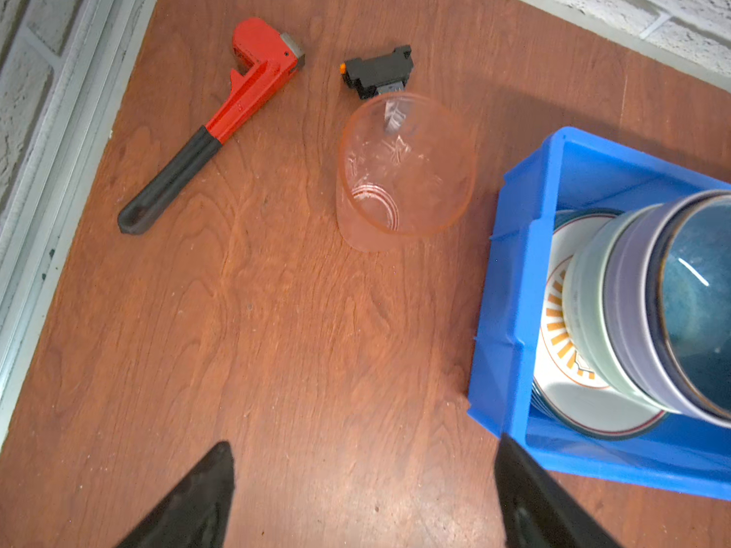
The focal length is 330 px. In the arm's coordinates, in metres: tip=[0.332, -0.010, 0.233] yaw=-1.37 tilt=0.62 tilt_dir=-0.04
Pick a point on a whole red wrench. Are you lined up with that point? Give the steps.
Whole red wrench: at (234, 111)
Where the gripper would land if it went straight down: (323, 357)
Offset right in the picture: about -0.085 m
Offset up in the picture: about 0.213 m
Picture right, in the arm's axes = (cos(yaw), sin(yaw)) = (cos(-1.37), sin(-1.37)) = (0.199, -0.980)
Picture up, in the arm's axes = (-sin(yaw), cos(yaw)) = (0.980, 0.199)
Move = offset right * picture right + offset up * picture up = -0.085 * (0.199, -0.980) + 0.213 * (0.980, 0.199) = (0.192, 0.126) m
Target = tip + move = (0.332, -0.010) + (0.192, 0.126) = (0.524, 0.116) m
Length of the move = sqrt(0.192^2 + 0.126^2) = 0.230 m
Lined up (within 0.02 m)? 0.230 >= 0.02, so no
